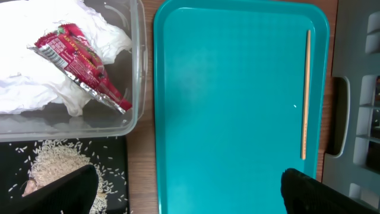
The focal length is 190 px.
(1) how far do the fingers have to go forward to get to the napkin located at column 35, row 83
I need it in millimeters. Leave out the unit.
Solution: 171
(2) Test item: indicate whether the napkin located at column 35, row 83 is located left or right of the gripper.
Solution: left
